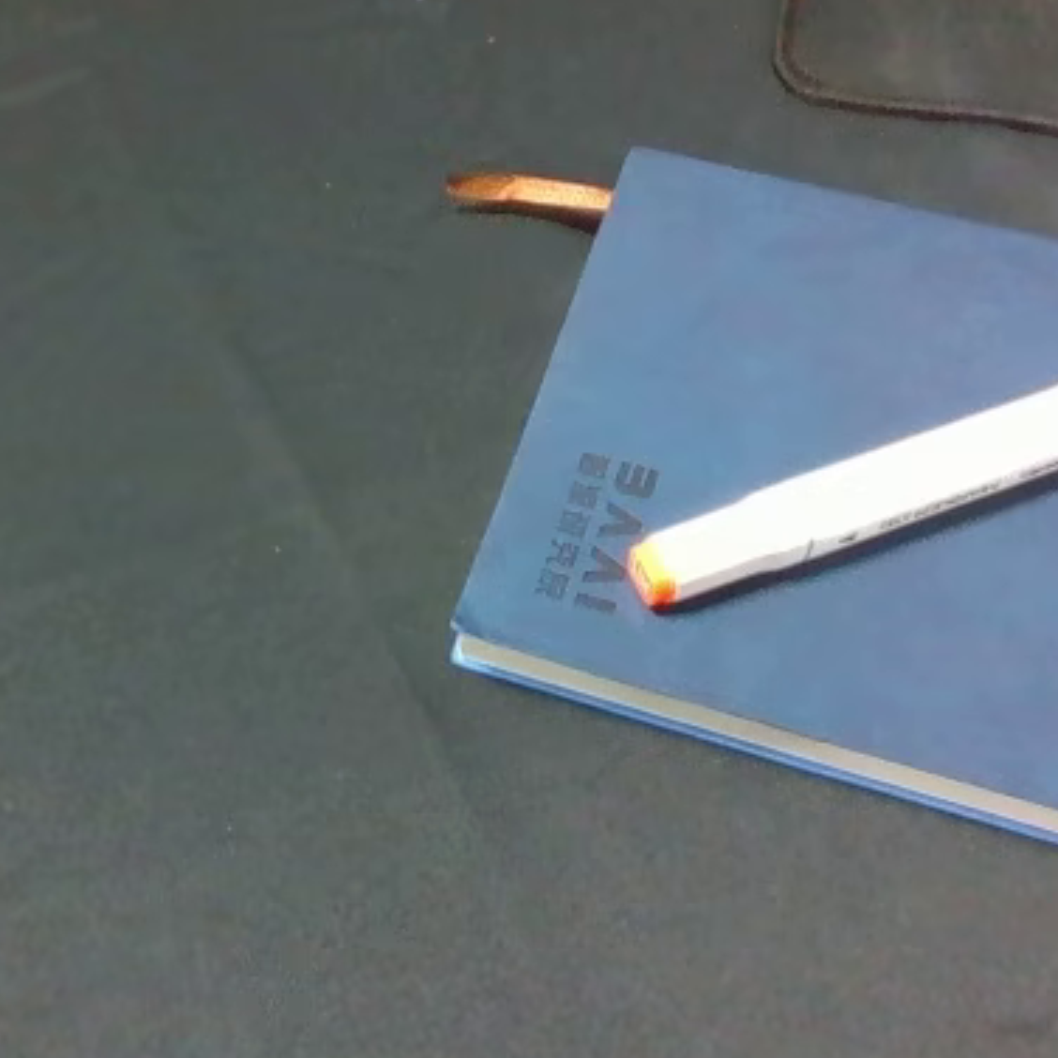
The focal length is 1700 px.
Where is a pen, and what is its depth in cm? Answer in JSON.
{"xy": [899, 485], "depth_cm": 38.3}
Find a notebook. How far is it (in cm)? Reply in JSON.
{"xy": [1005, 668], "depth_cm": 37.3}
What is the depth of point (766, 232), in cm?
43.4
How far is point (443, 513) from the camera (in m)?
0.413
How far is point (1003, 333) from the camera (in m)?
0.416
